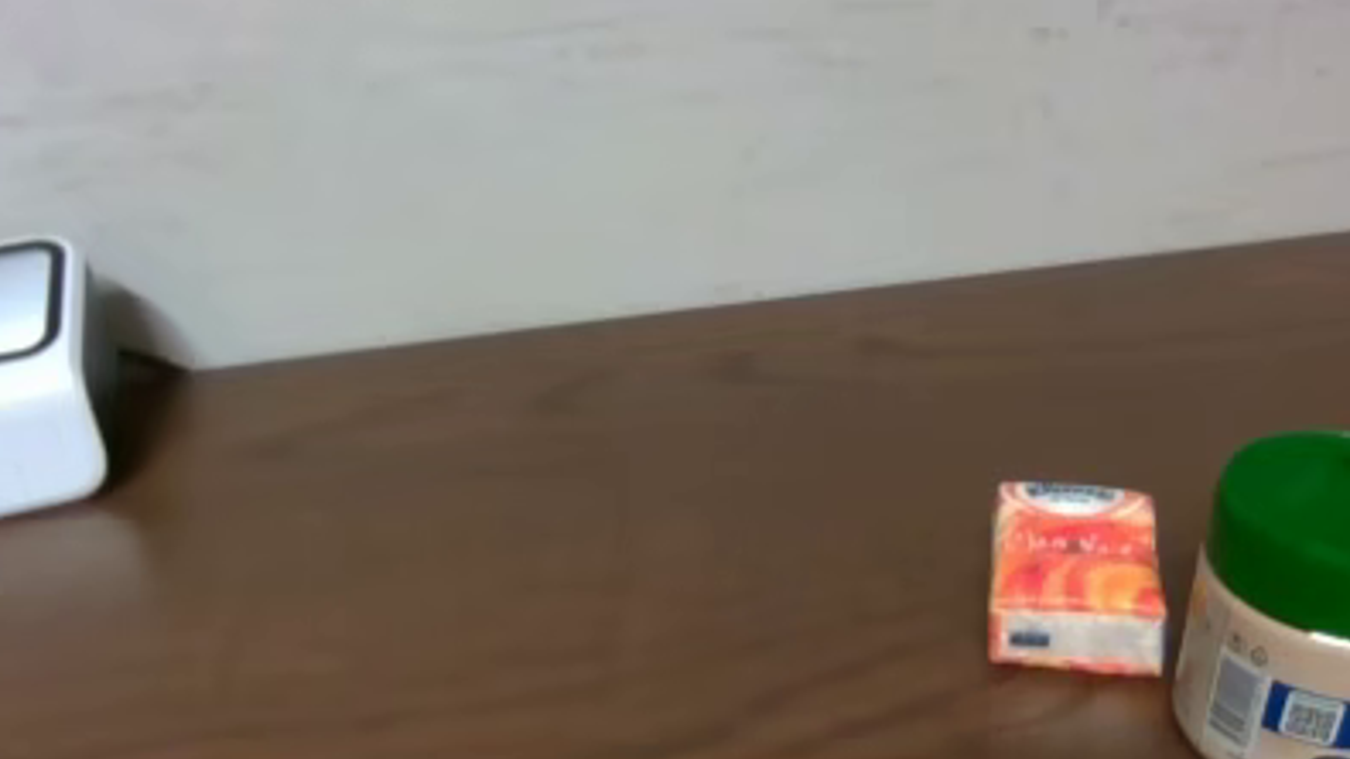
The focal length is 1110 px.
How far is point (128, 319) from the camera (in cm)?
57.5
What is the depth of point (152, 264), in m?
0.563
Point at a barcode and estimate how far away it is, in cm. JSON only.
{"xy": [1242, 685], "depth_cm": 29.3}
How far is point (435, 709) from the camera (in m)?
0.355
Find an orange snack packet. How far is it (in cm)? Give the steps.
Location: (1074, 596)
Edge pixels: (992, 577), (1156, 577)
Size in the image = 1156 − 992 = 164 px
Real size ≈ 5.0 cm
Depth = focal length × real size / size in the image = 1110 × 5.0 / 164 = 33.8 cm
